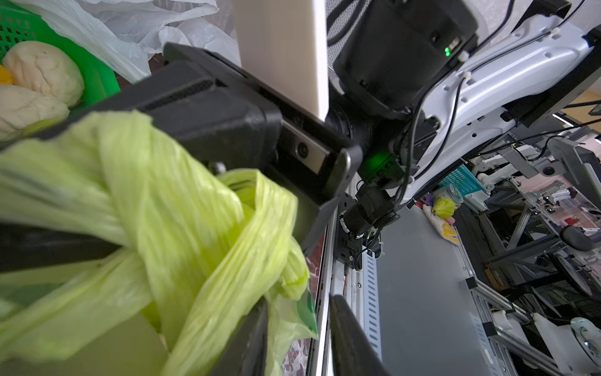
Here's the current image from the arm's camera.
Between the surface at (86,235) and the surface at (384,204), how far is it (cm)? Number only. 41.4
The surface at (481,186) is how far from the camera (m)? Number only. 0.859
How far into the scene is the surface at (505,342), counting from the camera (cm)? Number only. 56.2
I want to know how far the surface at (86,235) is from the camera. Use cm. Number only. 6.0
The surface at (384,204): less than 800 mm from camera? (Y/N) Y.
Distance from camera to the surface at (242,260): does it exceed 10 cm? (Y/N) N.
